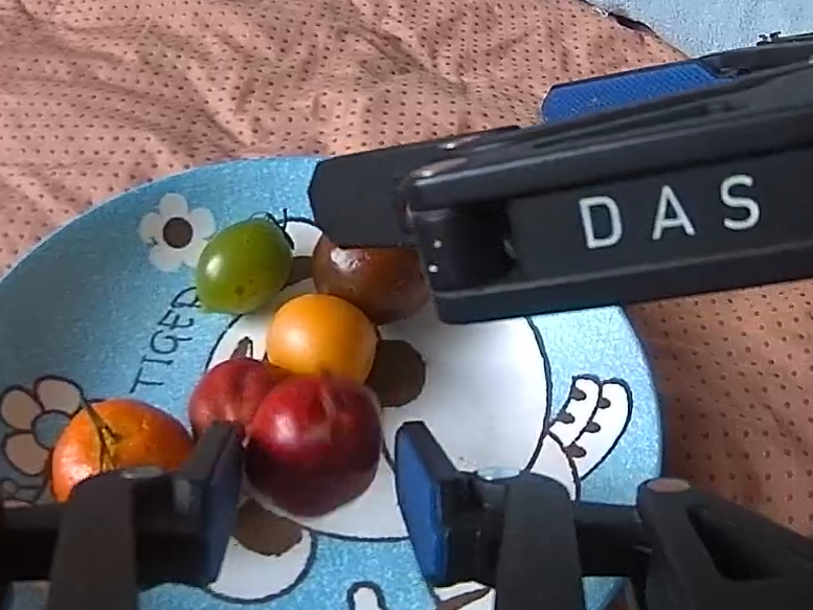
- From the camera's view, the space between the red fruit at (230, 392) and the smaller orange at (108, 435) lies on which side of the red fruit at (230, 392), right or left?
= left
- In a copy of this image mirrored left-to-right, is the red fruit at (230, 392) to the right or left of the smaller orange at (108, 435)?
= left
